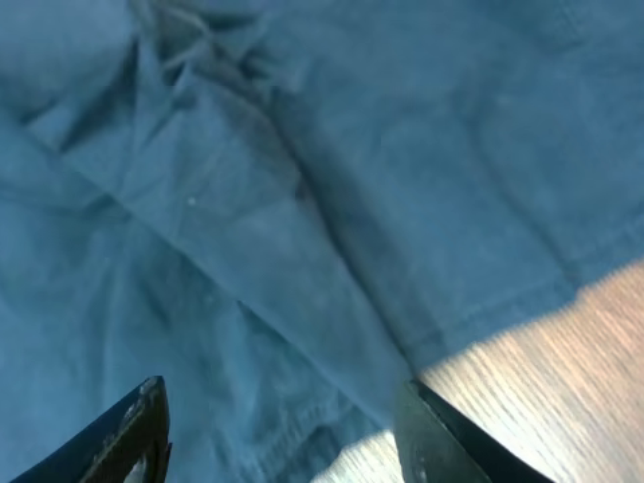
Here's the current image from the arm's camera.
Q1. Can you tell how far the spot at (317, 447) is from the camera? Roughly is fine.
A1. Roughly 6 in from the viewpoint.

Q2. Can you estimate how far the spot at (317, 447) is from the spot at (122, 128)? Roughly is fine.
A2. About 5 in apart.

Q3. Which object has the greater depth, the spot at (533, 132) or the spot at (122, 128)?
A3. The spot at (533, 132), by depth.

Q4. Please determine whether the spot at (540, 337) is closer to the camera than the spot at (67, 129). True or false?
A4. false

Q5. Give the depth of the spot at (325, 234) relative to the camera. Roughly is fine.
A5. I'd estimate 6 in.

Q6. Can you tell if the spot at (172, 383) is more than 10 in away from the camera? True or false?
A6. false

